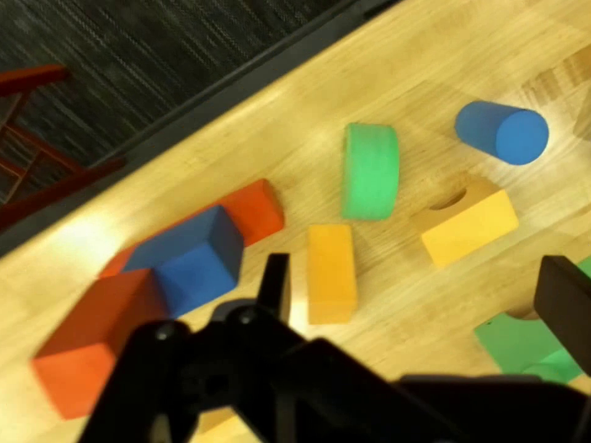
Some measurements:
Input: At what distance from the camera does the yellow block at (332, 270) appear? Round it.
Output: 15 in.
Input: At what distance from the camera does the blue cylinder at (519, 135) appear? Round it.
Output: 11 in.
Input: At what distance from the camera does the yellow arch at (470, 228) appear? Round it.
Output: 14 in.
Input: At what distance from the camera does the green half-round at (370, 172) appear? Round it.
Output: 13 in.
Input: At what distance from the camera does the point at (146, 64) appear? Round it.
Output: 48 in.
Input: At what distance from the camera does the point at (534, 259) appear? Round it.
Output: 16 in.
